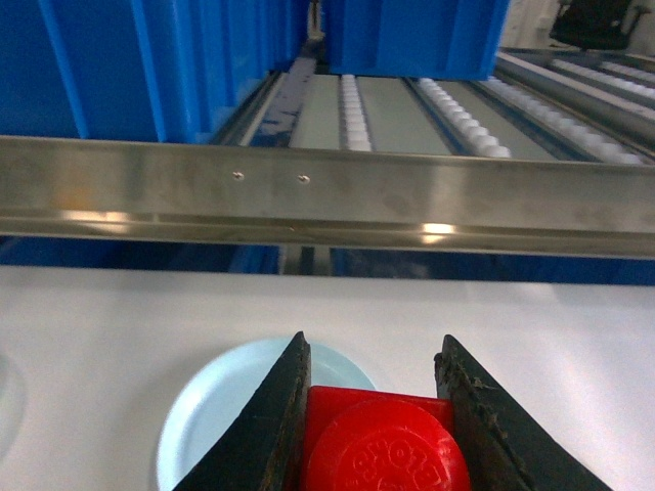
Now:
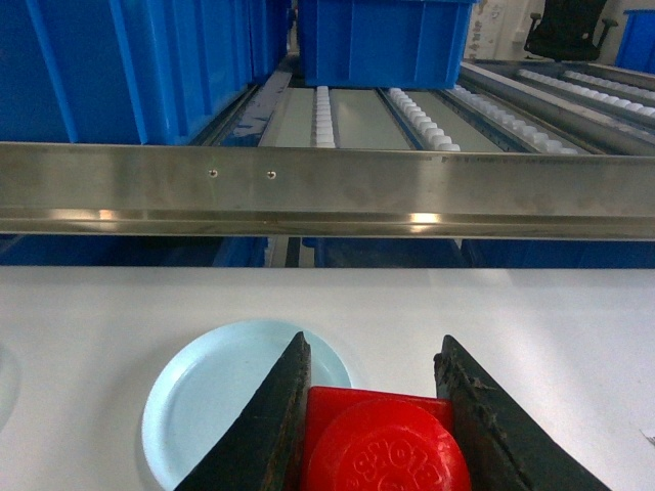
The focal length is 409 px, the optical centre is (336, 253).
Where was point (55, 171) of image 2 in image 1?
[63, 169]
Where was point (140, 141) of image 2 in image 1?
[158, 139]
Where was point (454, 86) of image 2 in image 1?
[489, 77]
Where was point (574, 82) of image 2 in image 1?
[614, 74]
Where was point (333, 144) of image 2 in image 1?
[366, 143]
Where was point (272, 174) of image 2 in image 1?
[304, 178]
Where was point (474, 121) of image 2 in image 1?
[512, 116]
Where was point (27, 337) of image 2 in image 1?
[32, 347]
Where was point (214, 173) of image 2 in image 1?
[239, 175]
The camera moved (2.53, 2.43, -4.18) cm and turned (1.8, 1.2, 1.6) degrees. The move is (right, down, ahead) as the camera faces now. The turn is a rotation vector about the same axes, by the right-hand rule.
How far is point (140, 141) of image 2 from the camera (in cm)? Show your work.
In image 1: (158, 139)
Lens distortion: small
Without the rotation = (158, 139) rotated by (-1.8, -1.2, -1.6) degrees = (146, 157)
Disparity in y = 157 - 141 = 16 px
Pixels from centre = 157 - 253 = -96 px
Depth = (focal length * move down - pixels from centre * move ahead) / disparity = (409 * 2.43 - (-96) * (-4.18)) / 16 = (993.87 - 401.28) / 16 = 592.59 / 16 = 37.0 cm
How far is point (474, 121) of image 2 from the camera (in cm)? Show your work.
In image 1: (512, 116)
Lens distortion: small
Without the rotation = (512, 116) rotated by (-1.8, -1.2, -1.6) degrees = (497, 127)
Disparity in x = 497 - 474 = 23 px
Pixels from centre = 497 - 336 = 161 px
Depth = (focal length * move right - pixels from centre * move ahead) / disparity = (409 * 2.53 - 161 * (-4.18)) / 23 = (1034.77 - (-672.98)) / 23 = 1707.75 / 23 = 74.2 cm
